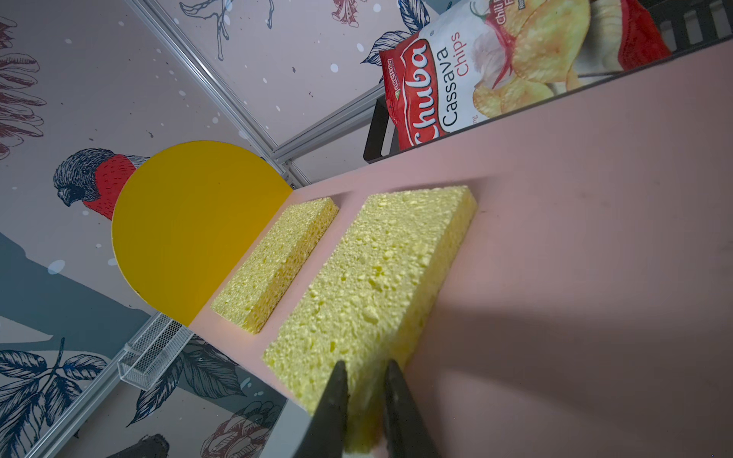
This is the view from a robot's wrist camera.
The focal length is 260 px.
Along the direction of approach, how far does the yellow sponge at x=245, y=302 lie ahead of the tips?
(A) 6.5 in
(B) 3.5 in
B
Estimate how far the yellow sponge at x=245, y=302 sits to the left or right of the gripper tips.
(A) right by 3.5 in
(B) left by 3.5 in
B
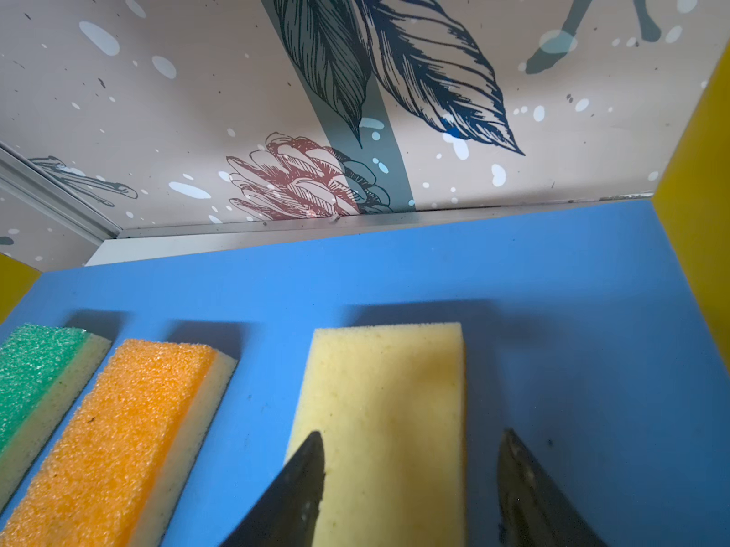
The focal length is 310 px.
Along the direction of approach, how far does the orange sponge at x=104, y=491 lie ahead of the tips?
0.7 in
Estimate how far the orange sponge at x=104, y=491 sits to the left or right of the gripper tips.
(A) left by 5.3 in
(B) right by 5.3 in
A
